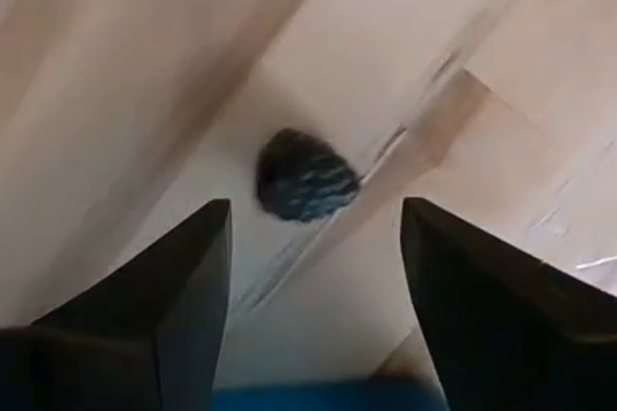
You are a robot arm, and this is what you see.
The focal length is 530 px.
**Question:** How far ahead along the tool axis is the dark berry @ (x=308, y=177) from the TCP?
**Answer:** 0.7 in.

